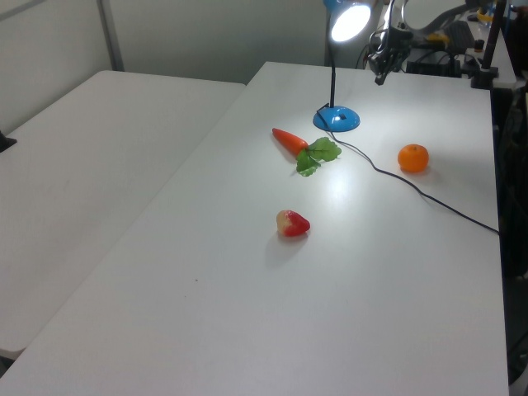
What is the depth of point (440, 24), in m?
1.026
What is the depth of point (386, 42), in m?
1.231
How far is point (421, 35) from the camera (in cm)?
106.5
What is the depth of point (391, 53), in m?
1.267
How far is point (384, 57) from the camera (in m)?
1.264
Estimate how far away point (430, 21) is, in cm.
102.5
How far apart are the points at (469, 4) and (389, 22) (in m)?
0.248
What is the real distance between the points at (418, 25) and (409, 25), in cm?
2.2
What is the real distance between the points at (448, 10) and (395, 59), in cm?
29.3
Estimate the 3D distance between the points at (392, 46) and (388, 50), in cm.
2.5
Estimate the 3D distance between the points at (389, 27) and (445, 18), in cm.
23.0
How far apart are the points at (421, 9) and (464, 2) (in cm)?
8.4
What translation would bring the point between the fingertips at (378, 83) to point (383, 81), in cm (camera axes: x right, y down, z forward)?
1.0, -0.3, -1.4
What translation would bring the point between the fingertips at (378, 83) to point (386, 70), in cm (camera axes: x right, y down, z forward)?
1.3, -2.6, -3.6
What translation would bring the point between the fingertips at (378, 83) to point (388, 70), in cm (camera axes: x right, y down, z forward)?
1.9, -2.5, -4.0
